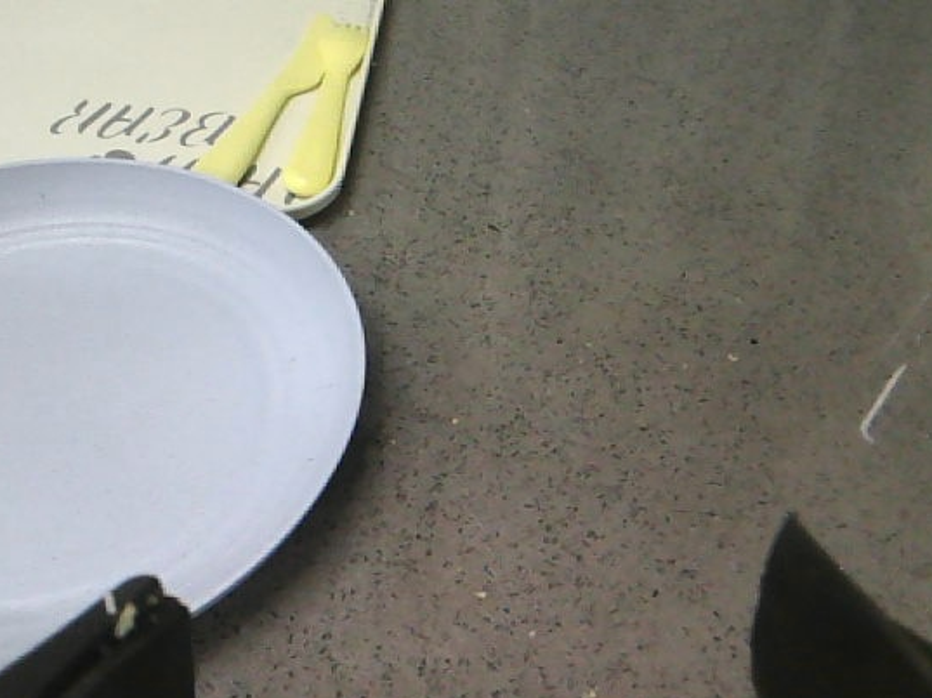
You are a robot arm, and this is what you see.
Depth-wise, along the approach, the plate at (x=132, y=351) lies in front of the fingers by 0.221m.
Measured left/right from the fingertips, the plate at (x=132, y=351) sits 0.128m left.
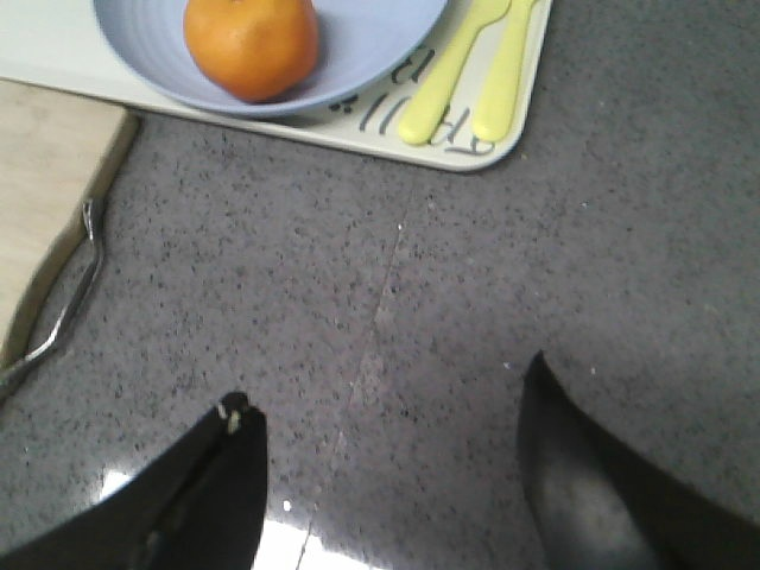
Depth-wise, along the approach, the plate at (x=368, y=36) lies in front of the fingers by 0.301m.
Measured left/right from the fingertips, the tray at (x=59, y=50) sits 0.209m left.
